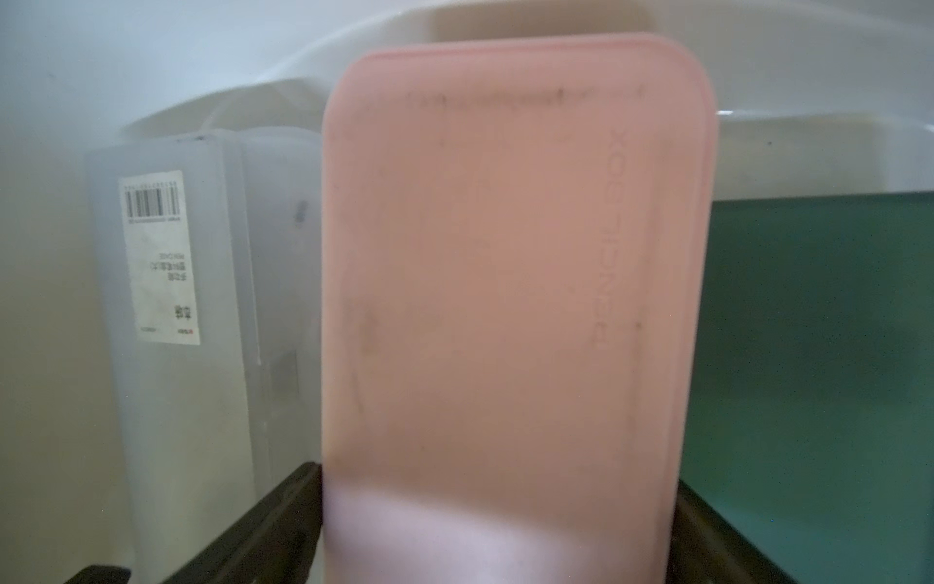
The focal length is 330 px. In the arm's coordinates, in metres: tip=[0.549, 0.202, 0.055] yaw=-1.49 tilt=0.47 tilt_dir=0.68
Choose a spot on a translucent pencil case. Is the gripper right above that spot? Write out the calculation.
Translucent pencil case: pixel (203, 393)
Where the gripper would land: (475, 481)
Gap right in the picture ≈ -0.108 m
Gap up in the picture ≈ 0.012 m
Picture right, in the arm's axes = (cos(yaw), sin(yaw)) = (cos(-1.49), sin(-1.49)) = (0.081, -0.997)
Picture up, in the arm's axes = (-sin(yaw), cos(yaw)) = (0.997, 0.081)
Move = gap right × picture right + gap up × picture up = -0.108 × (0.081, -0.997) + 0.012 × (0.997, 0.081) = (0.003, 0.109) m
Goal = tip + move = (0.549, 0.202) + (0.003, 0.109) = (0.552, 0.311) m
Length of the move = √(0.003² + 0.109²) = 0.109 m
Lined up (within 0.02 m)? 0.109 ≥ 0.02, so no
